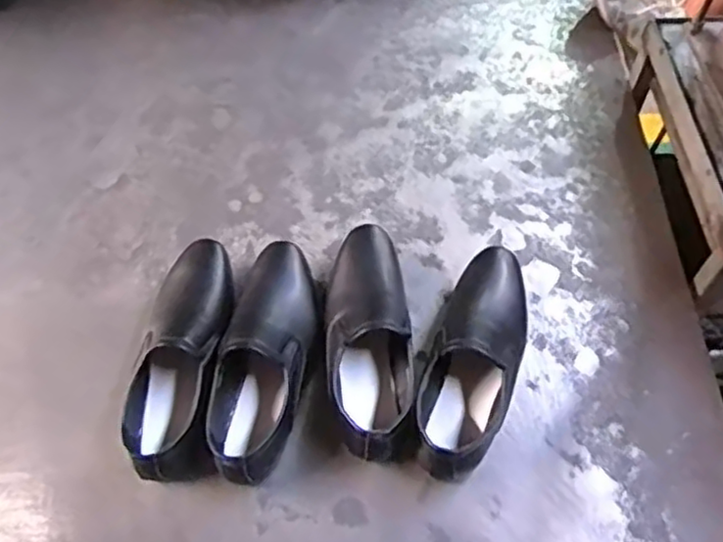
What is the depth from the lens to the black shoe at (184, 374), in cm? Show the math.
Opposite edges: (191, 243), (165, 481)
Real size across the line of sight ≈ 27.7 cm
Apparent size = sqrt((191 - 165)^2 + (481 - 243)^2) = 239 px
Focal length ≈ 670 px
Distance from the camera = focal length * real size / apparent size = 670 * 27.7 / 239 = 77.7 cm
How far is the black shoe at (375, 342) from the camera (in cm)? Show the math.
Opposite edges: (363, 224), (376, 461)
Real size across the line of sight ≈ 28.0 cm
Apparent size = sqrt((376 - 363)^2 + (461 - 224)^2) = 237 px
Distance from the camera = focal length * real size / apparent size = 670 * 28.0 / 237 = 79.2 cm
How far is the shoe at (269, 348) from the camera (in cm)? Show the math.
Opposite edges: (293, 242), (229, 481)
Real size across the line of sight ≈ 28.5 cm
Apparent size = sqrt((293 - 229)^2 + (481 - 242)^2) = 247 px
Distance from the camera = focal length * real size / apparent size = 670 * 28.5 / 247 = 77.3 cm
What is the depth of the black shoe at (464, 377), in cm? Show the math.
Opposite edges: (508, 249), (437, 479)
Real size across the line of sight ≈ 27.6 cm
Apparent size = sqrt((508 - 437)^2 + (479 - 249)^2) = 241 px
Distance from the camera = focal length * real size / apparent size = 670 * 27.6 / 241 = 76.7 cm
